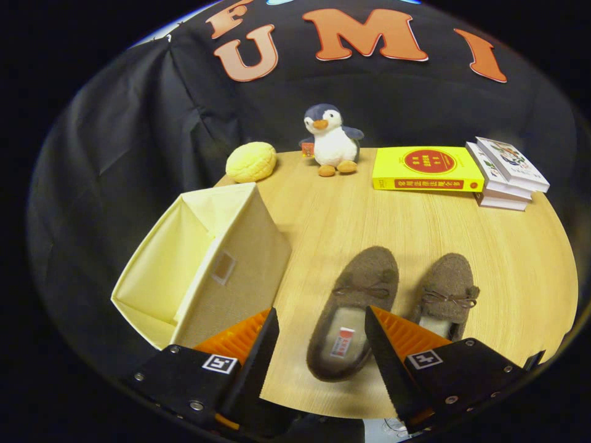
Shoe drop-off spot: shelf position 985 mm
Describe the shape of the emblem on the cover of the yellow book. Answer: The emblem on the yellow book's cover is round.
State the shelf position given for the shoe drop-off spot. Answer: 985 mm
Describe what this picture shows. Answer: A two-fingered gripper is held over a wooden table with a pair of brown shoes, a cream storage box, a plush penguin, a yellow rounded object and some books, in front of a black cloth with orange letters.
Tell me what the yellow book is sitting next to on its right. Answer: The yellow book is next to a small stack of white books.
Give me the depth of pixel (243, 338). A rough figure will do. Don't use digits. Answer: ninety-five millimetres
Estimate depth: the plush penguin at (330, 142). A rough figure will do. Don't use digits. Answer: four hundred ninety-nine millimetres
